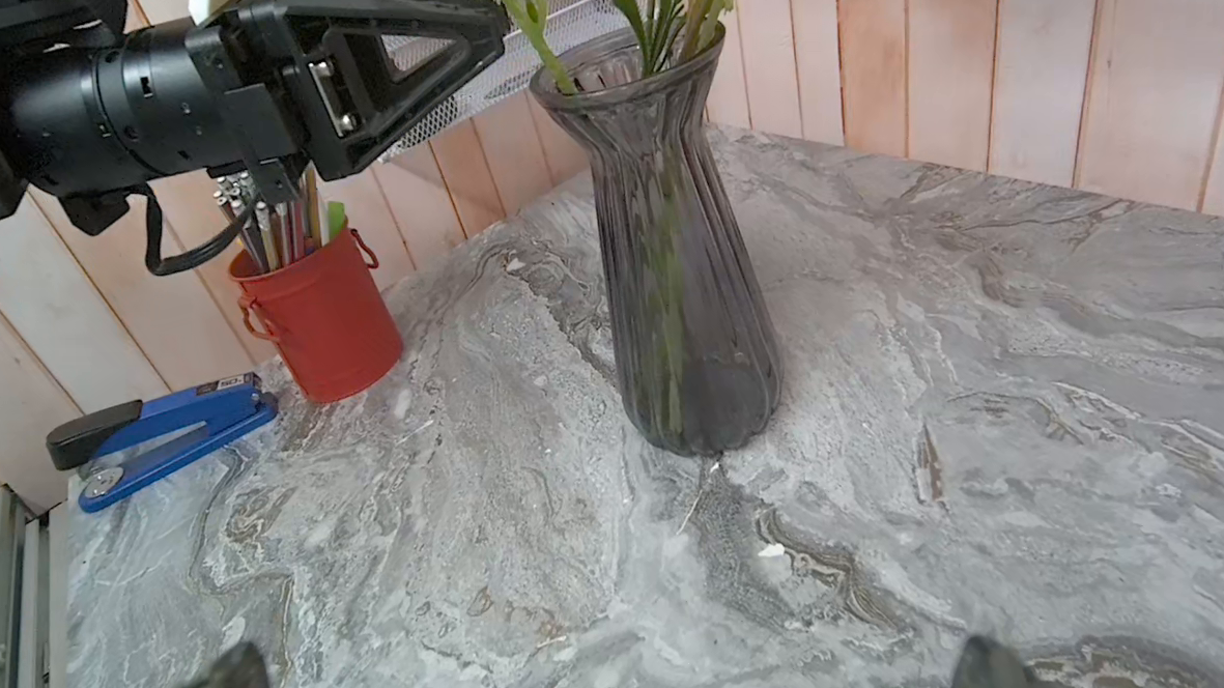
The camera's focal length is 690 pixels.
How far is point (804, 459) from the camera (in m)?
0.39
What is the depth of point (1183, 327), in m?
0.40
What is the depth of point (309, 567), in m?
0.43
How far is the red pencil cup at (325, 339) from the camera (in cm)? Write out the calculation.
Actual size ≈ 11.3 cm
Edges: (301, 259), (343, 397)
Size in the image = √((343 - 301)² + (397 - 259)²) = 144 px
Distance = focal length × actual size / size in the image = 690 × 11.3 / 144 = 54.1 cm
